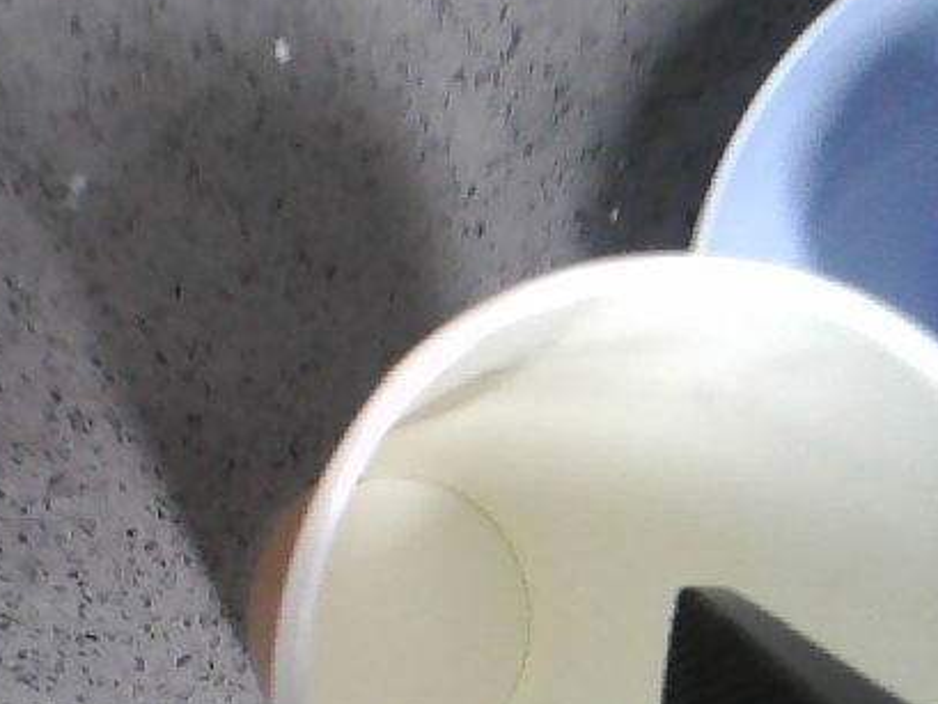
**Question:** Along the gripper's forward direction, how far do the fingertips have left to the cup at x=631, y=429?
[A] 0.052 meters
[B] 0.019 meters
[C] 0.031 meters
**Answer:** A

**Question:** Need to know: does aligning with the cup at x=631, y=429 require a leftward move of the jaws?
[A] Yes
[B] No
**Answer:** B

